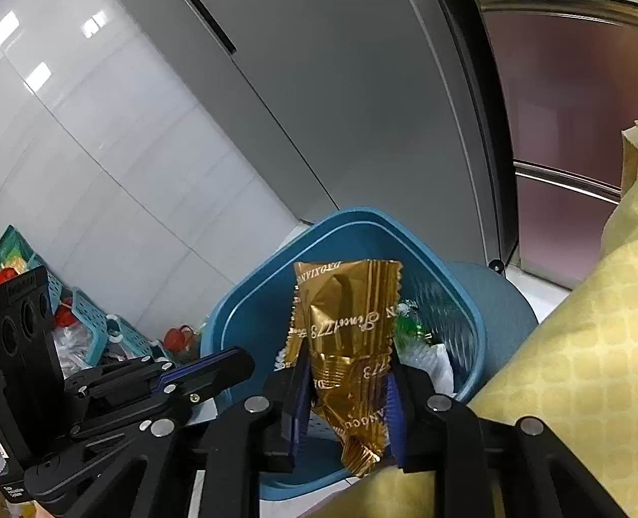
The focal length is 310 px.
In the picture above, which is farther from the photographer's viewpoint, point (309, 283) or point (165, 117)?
point (165, 117)

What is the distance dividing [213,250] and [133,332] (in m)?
0.46

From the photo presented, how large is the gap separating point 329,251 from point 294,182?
79.1cm

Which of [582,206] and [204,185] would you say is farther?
[204,185]

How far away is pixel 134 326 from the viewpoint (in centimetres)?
105.9

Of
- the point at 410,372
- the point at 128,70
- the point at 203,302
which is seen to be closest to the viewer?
the point at 410,372

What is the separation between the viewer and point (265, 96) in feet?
2.29

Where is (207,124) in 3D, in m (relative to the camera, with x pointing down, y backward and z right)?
(-0.493, -1.011, -0.415)

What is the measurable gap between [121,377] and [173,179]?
1.02 m

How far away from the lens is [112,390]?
132mm

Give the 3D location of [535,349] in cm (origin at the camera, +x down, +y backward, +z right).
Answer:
(3.3, -9.0, 7.9)

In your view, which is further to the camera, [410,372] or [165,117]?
[165,117]

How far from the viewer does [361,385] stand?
0.10m

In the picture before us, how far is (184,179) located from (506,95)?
3.362 feet

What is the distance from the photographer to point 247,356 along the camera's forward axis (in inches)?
6.37

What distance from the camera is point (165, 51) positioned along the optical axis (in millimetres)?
770

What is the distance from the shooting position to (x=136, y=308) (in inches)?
41.27

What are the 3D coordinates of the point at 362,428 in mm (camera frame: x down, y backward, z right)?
(63, -103, 16)

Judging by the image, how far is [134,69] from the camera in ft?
2.54

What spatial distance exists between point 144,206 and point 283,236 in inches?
24.51

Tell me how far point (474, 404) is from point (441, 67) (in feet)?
1.42

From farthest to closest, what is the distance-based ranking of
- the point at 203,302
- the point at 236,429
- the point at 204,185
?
the point at 203,302 > the point at 204,185 > the point at 236,429

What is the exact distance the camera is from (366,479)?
0.10m
